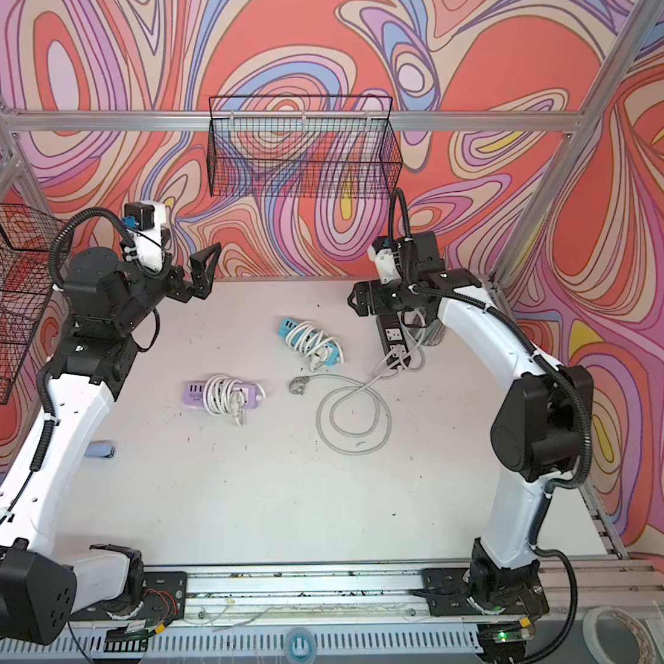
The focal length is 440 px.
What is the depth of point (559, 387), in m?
0.55
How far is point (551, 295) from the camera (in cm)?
103.8
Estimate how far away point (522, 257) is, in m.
1.17
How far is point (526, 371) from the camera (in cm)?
52.8
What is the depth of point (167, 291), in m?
0.62
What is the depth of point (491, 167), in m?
1.02
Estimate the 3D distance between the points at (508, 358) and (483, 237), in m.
0.73
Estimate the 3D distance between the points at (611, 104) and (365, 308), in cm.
63.0
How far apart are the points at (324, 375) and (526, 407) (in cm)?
54.8
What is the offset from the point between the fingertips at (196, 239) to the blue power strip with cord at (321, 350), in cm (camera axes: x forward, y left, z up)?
31.0, -23.2, -19.2
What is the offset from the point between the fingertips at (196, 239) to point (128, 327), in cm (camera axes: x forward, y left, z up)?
-11.2, 7.0, -13.5
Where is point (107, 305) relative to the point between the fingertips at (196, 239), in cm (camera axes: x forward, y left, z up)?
-16.4, 7.8, -10.8
